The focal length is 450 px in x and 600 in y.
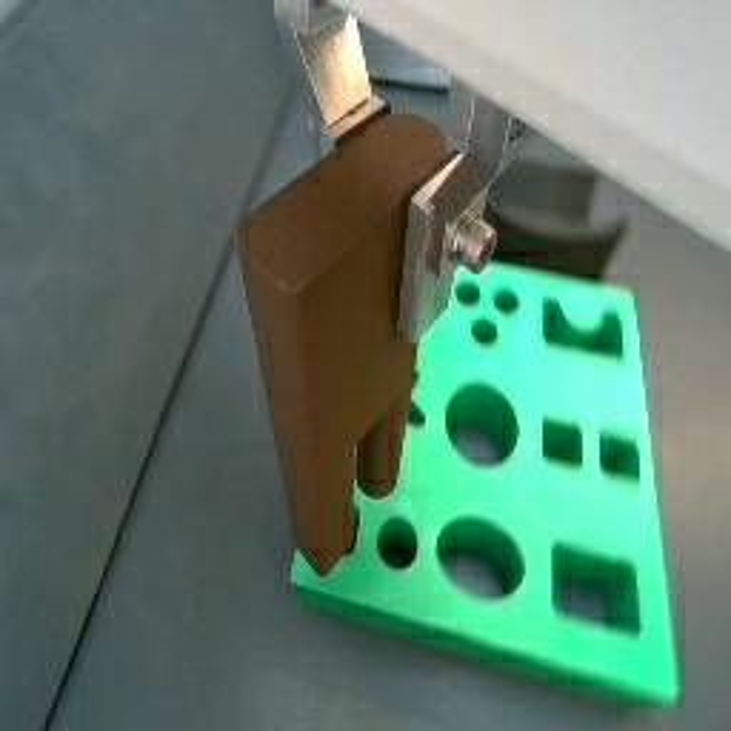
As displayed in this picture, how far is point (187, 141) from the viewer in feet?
1.466

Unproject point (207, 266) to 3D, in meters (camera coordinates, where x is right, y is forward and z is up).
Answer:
(-0.150, 0.446, 0.076)

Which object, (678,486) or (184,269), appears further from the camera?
(184,269)

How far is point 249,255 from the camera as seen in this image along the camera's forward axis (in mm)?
111

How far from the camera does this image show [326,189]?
0.123 m

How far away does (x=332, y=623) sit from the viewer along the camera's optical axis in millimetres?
316

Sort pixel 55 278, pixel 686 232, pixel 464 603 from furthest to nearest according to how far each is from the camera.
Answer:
pixel 686 232, pixel 55 278, pixel 464 603

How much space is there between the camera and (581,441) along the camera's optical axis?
0.318m

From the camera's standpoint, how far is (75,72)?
36.6 cm

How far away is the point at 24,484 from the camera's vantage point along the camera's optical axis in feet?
0.980

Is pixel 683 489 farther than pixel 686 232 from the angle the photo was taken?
No

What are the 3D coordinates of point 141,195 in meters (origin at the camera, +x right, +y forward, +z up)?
(-0.194, 0.399, 0.117)

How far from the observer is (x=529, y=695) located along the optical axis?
0.294 metres

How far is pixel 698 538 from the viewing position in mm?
334

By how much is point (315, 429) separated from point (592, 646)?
218 mm

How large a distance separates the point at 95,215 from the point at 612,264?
1.578 feet

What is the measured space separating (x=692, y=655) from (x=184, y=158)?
1.708ft

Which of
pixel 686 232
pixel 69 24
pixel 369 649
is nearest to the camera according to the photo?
pixel 369 649

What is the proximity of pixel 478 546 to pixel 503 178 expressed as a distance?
0.965 ft

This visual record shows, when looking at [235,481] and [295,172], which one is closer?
[235,481]

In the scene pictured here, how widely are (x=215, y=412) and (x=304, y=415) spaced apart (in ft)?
0.888

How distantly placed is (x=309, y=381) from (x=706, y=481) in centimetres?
37.1

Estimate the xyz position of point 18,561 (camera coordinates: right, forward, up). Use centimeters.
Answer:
(-22.2, 29.0, -9.5)
